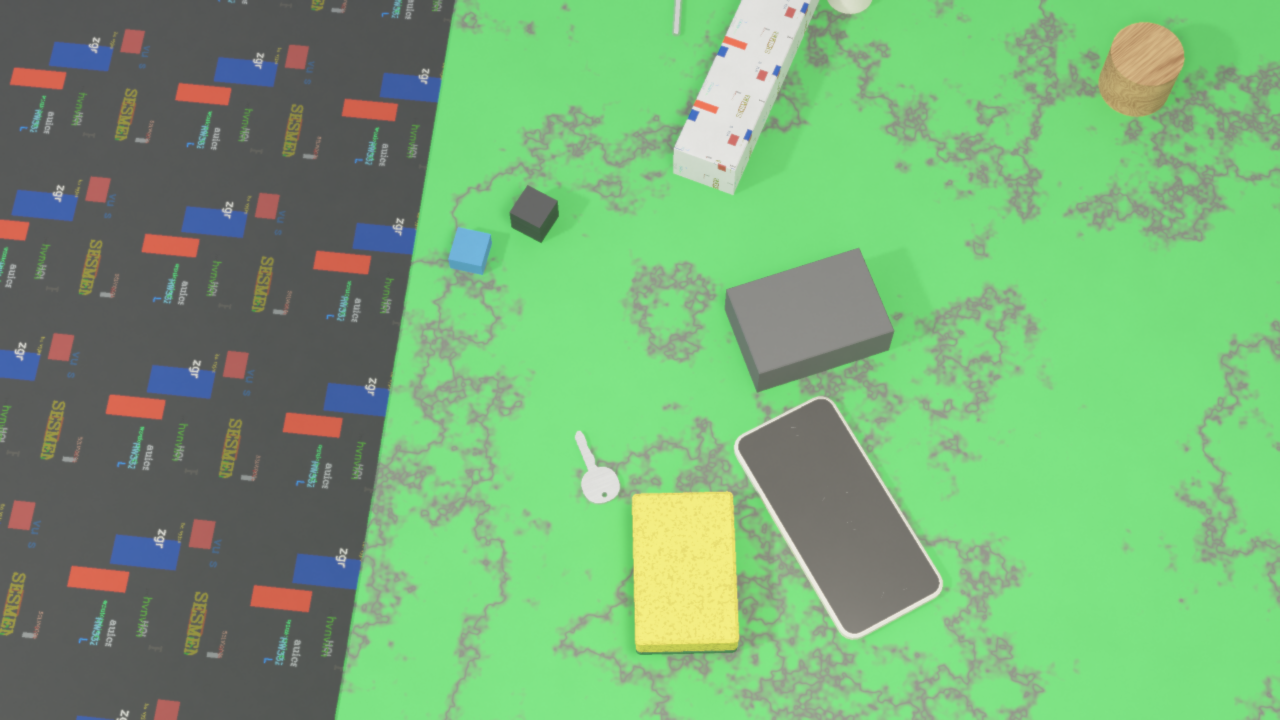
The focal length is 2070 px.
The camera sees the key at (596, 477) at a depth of 135 cm.
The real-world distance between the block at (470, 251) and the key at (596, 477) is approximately 18 cm.
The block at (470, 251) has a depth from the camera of 140 cm.
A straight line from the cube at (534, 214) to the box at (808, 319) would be 20 cm long.
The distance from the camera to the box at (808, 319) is 136 cm.
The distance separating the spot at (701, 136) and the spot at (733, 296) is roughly 12 cm.
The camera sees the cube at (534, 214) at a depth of 140 cm.
